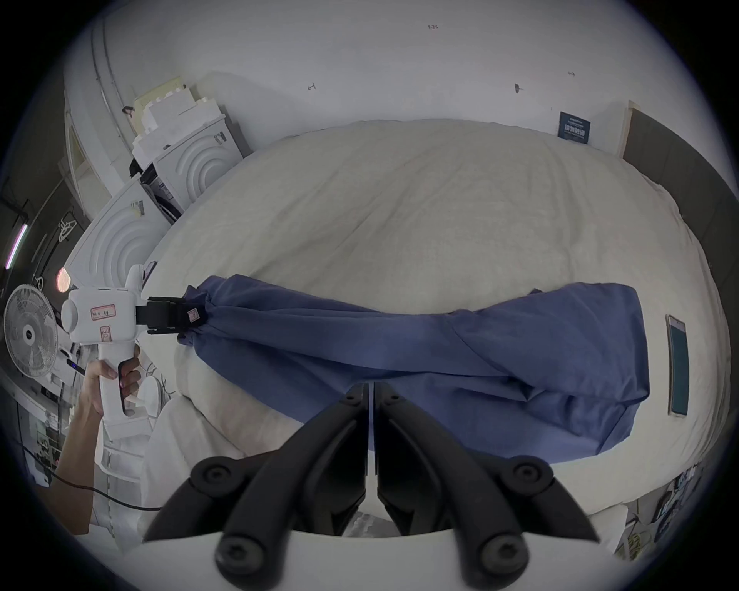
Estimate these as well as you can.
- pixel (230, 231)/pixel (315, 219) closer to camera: Pixel (315, 219)
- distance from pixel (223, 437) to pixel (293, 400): 13.5 centimeters
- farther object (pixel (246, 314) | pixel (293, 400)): Pixel (246, 314)
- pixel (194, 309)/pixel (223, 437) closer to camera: Pixel (223, 437)
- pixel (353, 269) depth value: 28.0 centimeters
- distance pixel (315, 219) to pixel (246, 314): 20.6 centimeters
